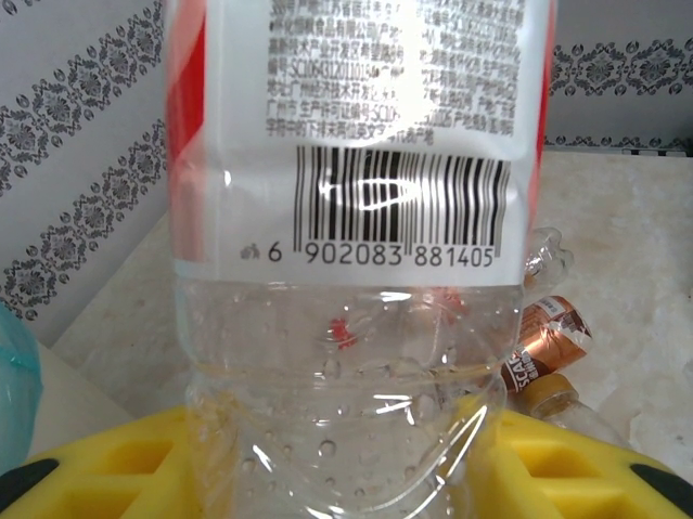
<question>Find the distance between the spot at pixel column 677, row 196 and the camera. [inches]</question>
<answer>19.1</answer>
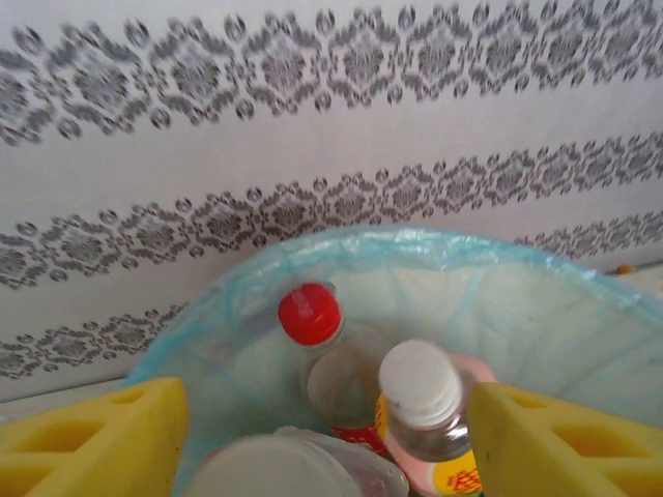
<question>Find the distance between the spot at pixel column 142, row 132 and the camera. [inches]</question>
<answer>11.4</answer>
